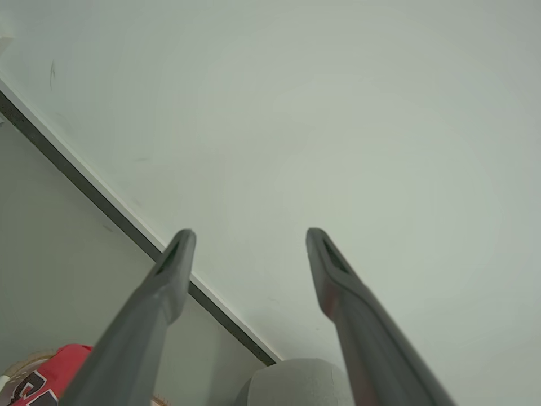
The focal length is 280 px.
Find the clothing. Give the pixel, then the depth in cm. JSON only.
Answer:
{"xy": [53, 372], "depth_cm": 31.0}

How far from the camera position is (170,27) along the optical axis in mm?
546

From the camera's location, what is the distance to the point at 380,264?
812 mm

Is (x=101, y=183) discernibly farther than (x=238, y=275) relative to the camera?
No

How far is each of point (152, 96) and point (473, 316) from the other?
3.749ft

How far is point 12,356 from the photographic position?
0.385m

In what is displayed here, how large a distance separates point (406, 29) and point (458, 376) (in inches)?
47.32

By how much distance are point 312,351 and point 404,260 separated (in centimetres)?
46.4

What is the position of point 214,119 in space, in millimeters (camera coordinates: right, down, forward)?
(-126, -189, 626)

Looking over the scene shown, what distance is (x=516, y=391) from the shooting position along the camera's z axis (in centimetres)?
110.7

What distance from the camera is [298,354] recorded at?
0.982m

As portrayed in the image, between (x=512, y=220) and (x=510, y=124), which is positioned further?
(x=512, y=220)

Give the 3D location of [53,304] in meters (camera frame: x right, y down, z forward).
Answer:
(-0.424, 0.198, 0.485)

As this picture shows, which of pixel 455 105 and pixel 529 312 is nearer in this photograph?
pixel 455 105

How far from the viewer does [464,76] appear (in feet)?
2.000

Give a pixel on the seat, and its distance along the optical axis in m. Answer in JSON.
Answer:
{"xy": [295, 383], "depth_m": 0.631}

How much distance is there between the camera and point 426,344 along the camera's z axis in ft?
3.169

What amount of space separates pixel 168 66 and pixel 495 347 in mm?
1350

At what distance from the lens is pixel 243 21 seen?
550mm
